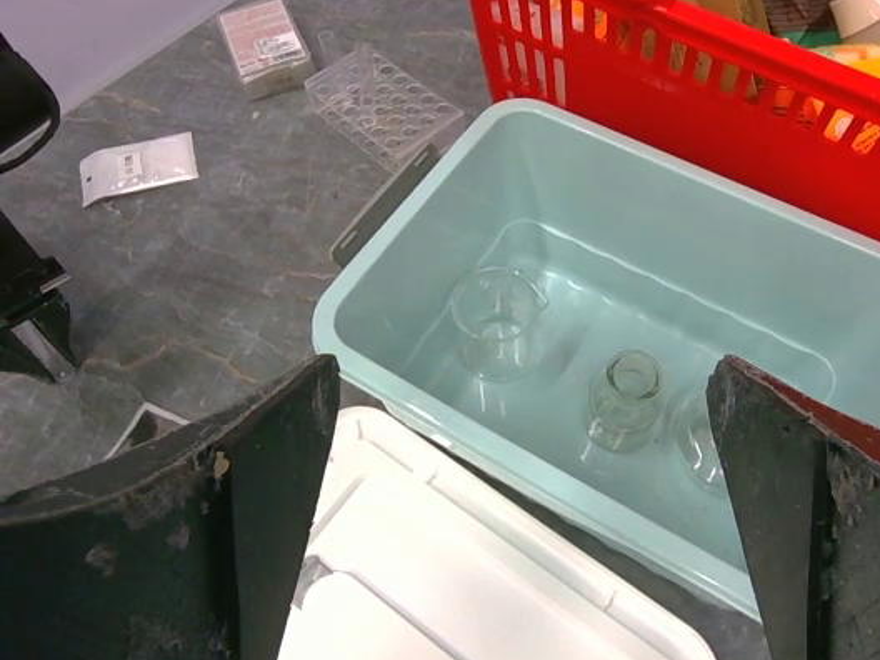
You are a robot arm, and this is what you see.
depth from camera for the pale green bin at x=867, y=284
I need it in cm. 37.4 cm
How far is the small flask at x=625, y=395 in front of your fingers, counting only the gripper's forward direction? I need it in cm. 11.4 cm
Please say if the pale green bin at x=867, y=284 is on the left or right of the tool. right
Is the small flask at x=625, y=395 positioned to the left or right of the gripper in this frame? right
